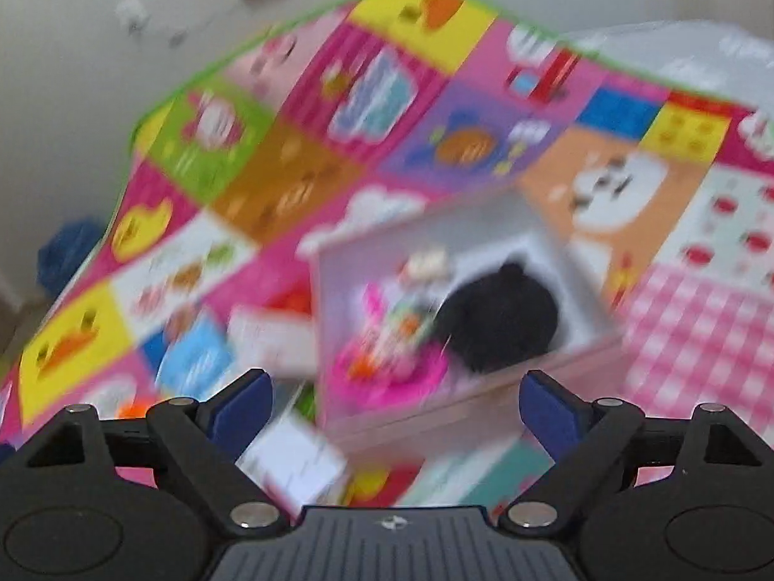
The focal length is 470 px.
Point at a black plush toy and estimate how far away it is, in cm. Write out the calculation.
Pixel: (500, 321)
Edges: (447, 349), (552, 294)
Apparent span = √((552 - 447)² + (349 - 294)²) = 119 px
True span ≈ 8.4 cm
Depth = focal length · true span / apparent span = 470 · 8.4 / 119 = 33.2 cm
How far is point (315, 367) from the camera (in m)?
0.382
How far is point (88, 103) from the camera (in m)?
1.233
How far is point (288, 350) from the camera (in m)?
0.385
